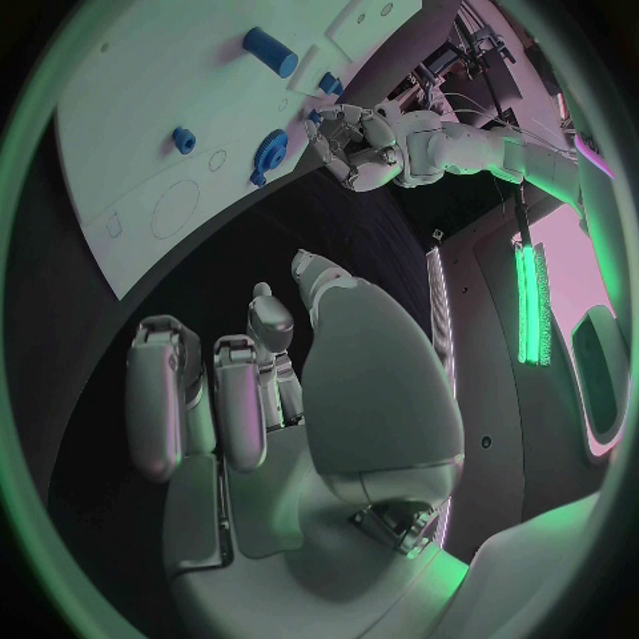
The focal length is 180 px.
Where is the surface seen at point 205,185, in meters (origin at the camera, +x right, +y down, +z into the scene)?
(-0.132, -0.130, 0.172)

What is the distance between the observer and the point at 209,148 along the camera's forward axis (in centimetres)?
13.7

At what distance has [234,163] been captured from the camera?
19.2 cm

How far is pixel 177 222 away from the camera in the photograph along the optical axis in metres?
0.17

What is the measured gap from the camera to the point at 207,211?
0.679 feet

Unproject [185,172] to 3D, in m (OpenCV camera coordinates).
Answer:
(-0.129, -0.118, 0.130)

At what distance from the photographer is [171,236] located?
0.552ft

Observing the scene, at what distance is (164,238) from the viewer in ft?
0.52

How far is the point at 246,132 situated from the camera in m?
0.17

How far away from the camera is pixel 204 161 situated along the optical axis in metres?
0.14

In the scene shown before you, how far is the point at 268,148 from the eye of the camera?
0.21 meters
